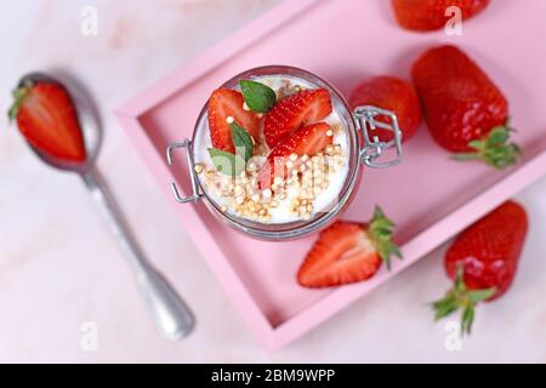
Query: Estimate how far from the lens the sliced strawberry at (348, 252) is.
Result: approximately 21.2 in
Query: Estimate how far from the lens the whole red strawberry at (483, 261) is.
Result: approximately 21.6 in
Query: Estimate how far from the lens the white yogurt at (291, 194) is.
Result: approximately 18.1 in
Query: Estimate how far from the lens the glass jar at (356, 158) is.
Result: approximately 18.4 in
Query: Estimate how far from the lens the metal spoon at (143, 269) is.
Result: approximately 22.8 in
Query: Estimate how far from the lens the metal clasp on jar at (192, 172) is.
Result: approximately 18.7 in
